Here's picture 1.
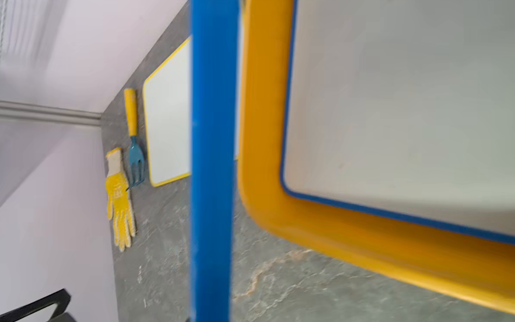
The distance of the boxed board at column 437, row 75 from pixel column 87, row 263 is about 0.78 metres.
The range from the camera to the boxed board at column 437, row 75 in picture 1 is 0.25 metres.
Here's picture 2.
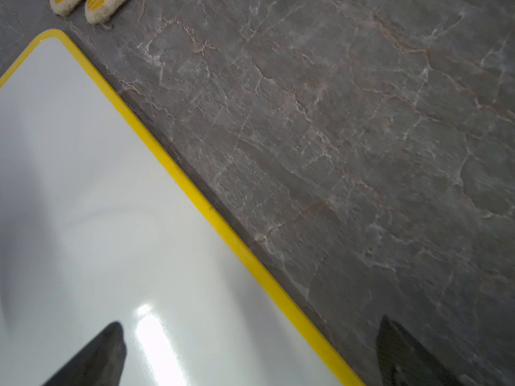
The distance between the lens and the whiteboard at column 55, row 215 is 0.17 metres.
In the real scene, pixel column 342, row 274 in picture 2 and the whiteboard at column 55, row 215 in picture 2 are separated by 0.16 metres, point to point.
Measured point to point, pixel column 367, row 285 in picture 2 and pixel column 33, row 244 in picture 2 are 0.18 metres apart.
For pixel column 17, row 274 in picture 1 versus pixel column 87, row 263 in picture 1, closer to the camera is pixel column 17, row 274 in picture 1.
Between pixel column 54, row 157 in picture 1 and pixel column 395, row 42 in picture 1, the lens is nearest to pixel column 395, row 42 in picture 1.
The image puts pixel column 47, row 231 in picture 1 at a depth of 0.63 metres.
